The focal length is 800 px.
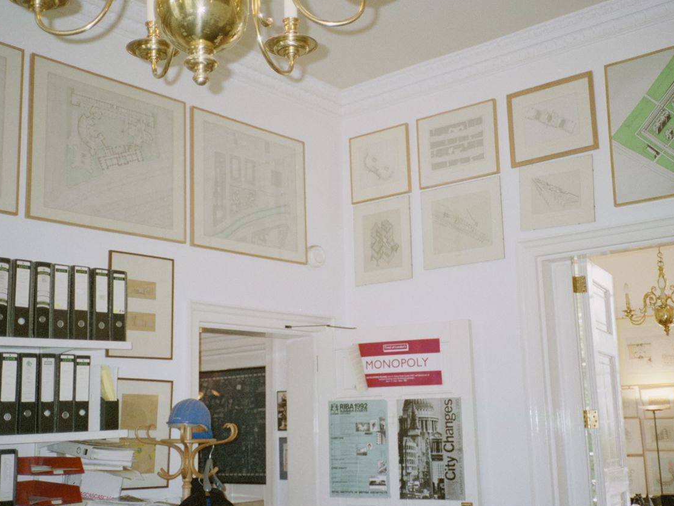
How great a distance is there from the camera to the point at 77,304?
3398 mm

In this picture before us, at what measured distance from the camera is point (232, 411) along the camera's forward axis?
6538 mm

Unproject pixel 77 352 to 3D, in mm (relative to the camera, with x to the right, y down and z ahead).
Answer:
(-1151, 441, 3564)

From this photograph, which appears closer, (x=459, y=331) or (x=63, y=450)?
(x=63, y=450)

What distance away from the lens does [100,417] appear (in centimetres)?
345

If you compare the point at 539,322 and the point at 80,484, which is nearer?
the point at 80,484

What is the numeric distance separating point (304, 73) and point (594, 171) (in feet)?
6.35

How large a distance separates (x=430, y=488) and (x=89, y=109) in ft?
9.10

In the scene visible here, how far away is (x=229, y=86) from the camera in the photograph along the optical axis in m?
4.82

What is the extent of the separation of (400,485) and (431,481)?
206 mm

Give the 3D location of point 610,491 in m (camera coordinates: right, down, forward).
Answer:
(1.51, 1.32, 4.40)

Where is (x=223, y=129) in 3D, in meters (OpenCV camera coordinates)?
(-0.67, -0.73, 4.73)

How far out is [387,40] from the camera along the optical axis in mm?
4741

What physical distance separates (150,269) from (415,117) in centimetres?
202

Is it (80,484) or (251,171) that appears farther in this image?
(251,171)

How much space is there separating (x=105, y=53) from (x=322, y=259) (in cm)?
184

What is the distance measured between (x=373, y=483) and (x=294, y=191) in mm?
1862

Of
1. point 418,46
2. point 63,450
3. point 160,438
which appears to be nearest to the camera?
point 63,450

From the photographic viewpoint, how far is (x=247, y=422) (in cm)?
638

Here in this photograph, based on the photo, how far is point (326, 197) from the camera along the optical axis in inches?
209

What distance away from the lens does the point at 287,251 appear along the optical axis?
4.97 metres

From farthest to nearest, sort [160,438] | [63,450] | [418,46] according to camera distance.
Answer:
[418,46]
[160,438]
[63,450]

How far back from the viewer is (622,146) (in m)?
4.25
